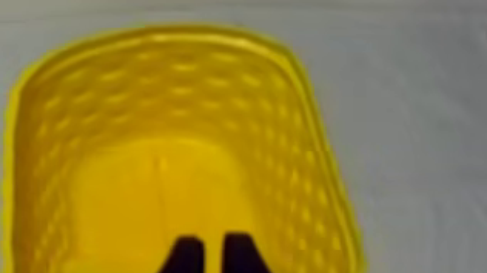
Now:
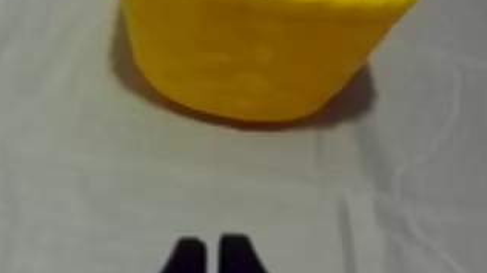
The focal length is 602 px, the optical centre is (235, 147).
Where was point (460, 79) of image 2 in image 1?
[434, 227]
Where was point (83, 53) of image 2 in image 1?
out of view
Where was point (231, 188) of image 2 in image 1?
out of view
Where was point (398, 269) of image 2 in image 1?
out of view
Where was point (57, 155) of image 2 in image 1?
out of view
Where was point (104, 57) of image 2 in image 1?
out of view
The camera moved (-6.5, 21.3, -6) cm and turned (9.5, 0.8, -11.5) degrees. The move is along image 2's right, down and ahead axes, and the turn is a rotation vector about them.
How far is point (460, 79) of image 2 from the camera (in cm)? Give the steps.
Same point in image 1: (434, 227)
Lens distortion: too large to triangulate
Estimated depth ~ 47.2 cm
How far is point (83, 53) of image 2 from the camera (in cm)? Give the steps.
Same point in image 1: out of view, so can't triangulate
Estimated depth ~ 39.3 cm
